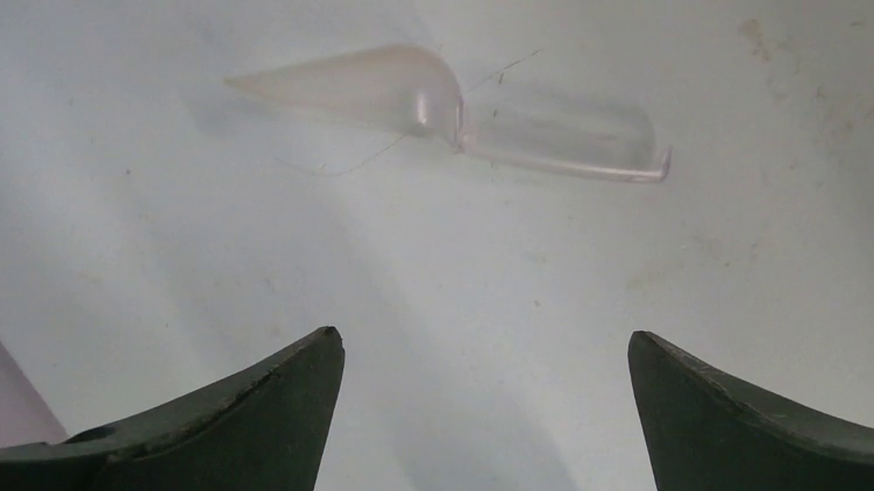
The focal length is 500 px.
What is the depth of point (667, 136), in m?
0.283
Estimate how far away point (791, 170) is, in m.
0.284
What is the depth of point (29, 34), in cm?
28.7
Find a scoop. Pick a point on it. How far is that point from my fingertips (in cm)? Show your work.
Where the fingertips would meet: at (480, 340), depth: about 14.9 cm
Scoop: at (388, 86), depth: about 28.4 cm
Forward = object depth - fingertip depth = 28.4 - 14.9 = 13.5 cm
Right of the fingertips: about -5.5 cm
Down from the fingertips: about -12.8 cm
Total distance = sqrt(forward^2 + right^2 + down^2) = sqrt(13.5^2 + (-5.5)^2 + (-12.8)^2) = 19.4 cm
